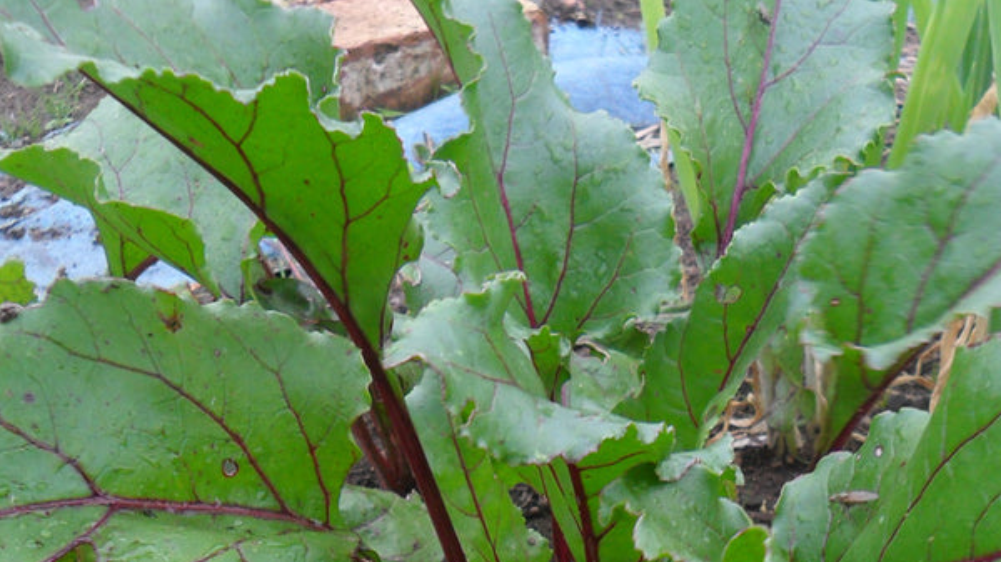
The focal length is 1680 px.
Input: how far away is the brick from the camera in this shot
Output: approx. 1316 mm
Input: Depth check: is the spot at pixel x=829, y=54 in front of the spot at pixel x=953, y=240 from the camera's point of view?
Output: no
Input: Range to the spot at pixel x=688, y=7?
Output: approx. 615 mm
Input: Say the depth of the spot at pixel x=956, y=419.
Output: approx. 486 mm
Input: The spot at pixel x=956, y=419 from the brick at x=397, y=50, distance?
Output: approx. 938 mm
Input: Between the spot at pixel x=829, y=54 and the spot at pixel x=953, y=240, what's the distance?
Output: approx. 144 mm
